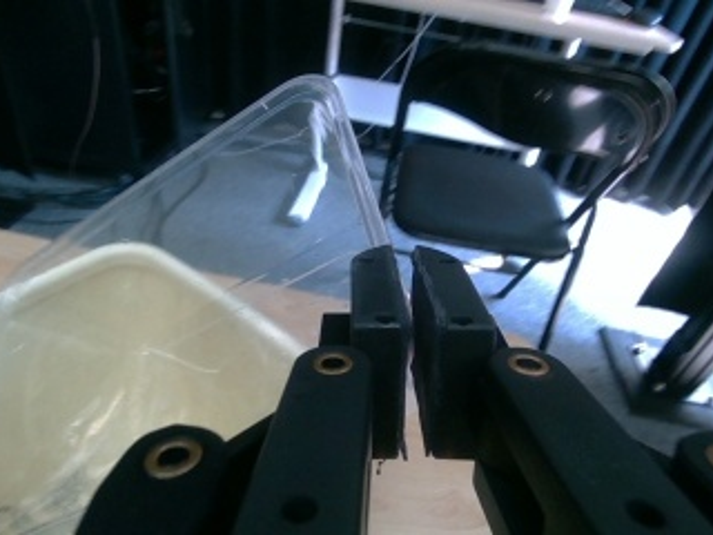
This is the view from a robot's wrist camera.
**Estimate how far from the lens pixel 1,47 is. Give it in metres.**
1.172 m

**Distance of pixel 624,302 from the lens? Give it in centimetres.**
147.5 cm

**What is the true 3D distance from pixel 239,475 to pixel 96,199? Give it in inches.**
68.5 in

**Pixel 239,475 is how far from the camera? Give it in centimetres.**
5.9 cm

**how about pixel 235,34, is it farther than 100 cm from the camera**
yes

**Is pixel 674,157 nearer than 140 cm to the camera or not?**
no

